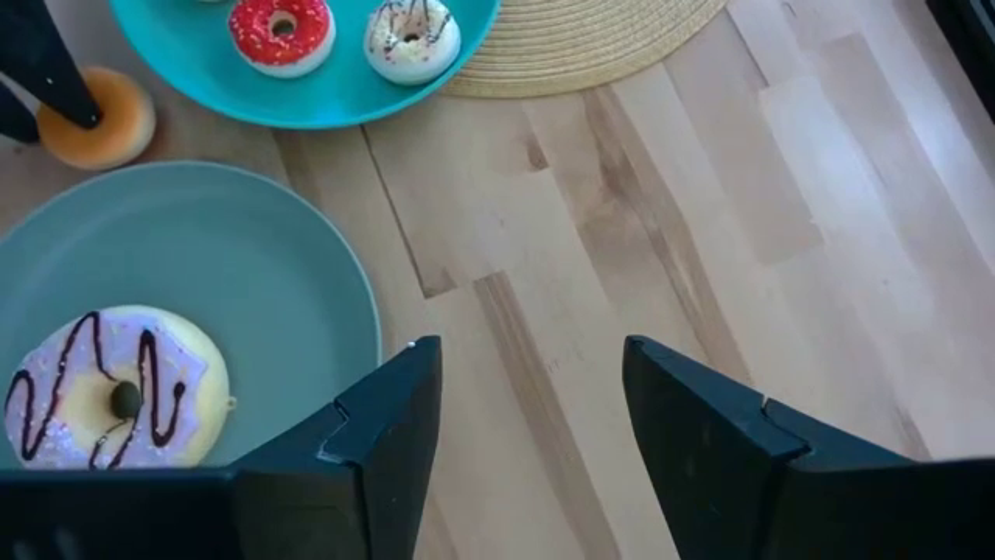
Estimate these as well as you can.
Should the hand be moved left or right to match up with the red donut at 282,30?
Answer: left
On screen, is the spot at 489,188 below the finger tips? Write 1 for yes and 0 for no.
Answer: 0
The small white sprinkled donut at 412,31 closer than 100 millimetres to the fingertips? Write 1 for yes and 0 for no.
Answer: 0
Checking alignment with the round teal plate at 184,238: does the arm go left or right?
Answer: left
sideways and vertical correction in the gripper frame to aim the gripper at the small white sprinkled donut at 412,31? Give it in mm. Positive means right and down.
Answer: -53, -83
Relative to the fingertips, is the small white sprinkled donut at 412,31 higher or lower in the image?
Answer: higher
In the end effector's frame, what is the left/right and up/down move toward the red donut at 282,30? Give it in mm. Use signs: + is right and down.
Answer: -121, -85
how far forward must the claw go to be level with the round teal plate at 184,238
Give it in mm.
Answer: 144
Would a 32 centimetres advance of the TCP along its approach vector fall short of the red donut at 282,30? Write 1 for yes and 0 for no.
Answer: 0
